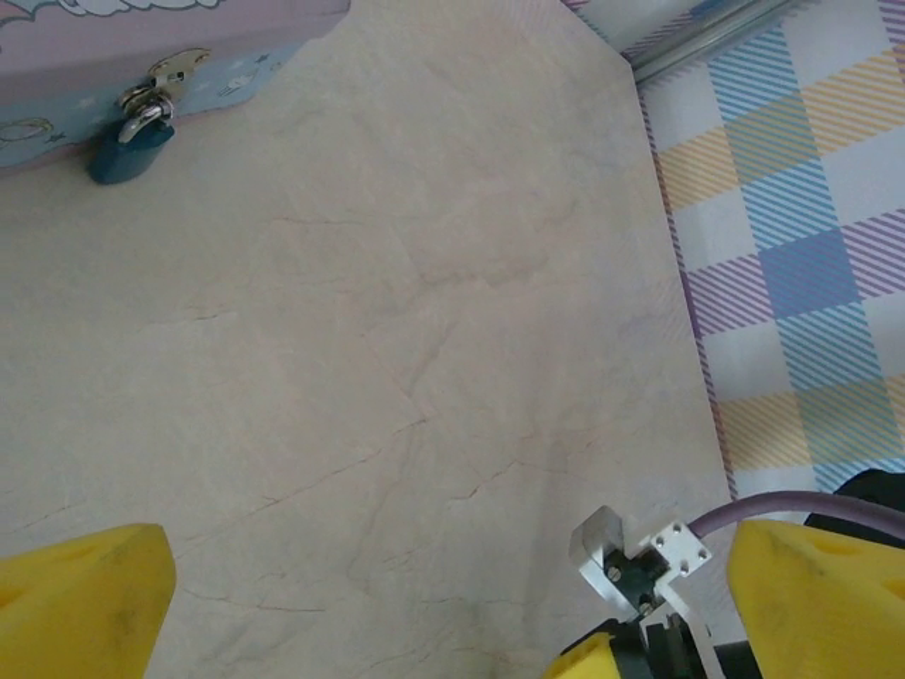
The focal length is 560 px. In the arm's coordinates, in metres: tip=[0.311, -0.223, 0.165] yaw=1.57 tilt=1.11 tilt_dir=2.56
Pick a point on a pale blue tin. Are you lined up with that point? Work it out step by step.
Pale blue tin: at (142, 36)
Spot straight below the gripper: (121, 562)
Error right in the image ≈ -0.050 m, after correcting for the viewing angle (in raw pixels, the point is right of the landing spot)
Error up in the image ≈ 0.131 m
Image right, in the arm's axes = (cos(yaw), sin(yaw)) = (cos(1.57), sin(1.57)) = (0.001, 1.000)
Image up, in the arm's axes = (-sin(yaw), cos(yaw)) = (-1.000, 0.001)
Move = error right · image right + error up · image up = -0.050 · (0.001, 1.000) + 0.131 · (-1.000, 0.001) = (-0.131, -0.050) m
Target = tip + move = (0.311, -0.223) + (-0.131, -0.050) = (0.180, -0.273) m
Length of the move = √((-0.131)² + (-0.050)²) = 0.140 m
Lined up (within 0.02 m)? 0.140 ≥ 0.02, so no
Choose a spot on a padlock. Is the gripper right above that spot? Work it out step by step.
Padlock: at (123, 154)
Spot straight below the gripper: (121, 562)
Error right in the image ≈ -0.036 m
Error up in the image ≈ 0.130 m
Image right, in the arm's axes = (cos(yaw), sin(yaw)) = (cos(1.57), sin(1.57)) = (0.001, 1.000)
Image up, in the arm's axes = (-sin(yaw), cos(yaw)) = (-1.000, 0.001)
Move = error right · image right + error up · image up = -0.036 · (0.001, 1.000) + 0.130 · (-1.000, 0.001) = (-0.130, -0.036) m
Target = tip + move = (0.311, -0.223) + (-0.130, -0.036) = (0.181, -0.259) m
Length of the move = √((-0.130)² + (-0.036)²) = 0.135 m
Lined up (within 0.02 m)? 0.135 ≥ 0.02, so no
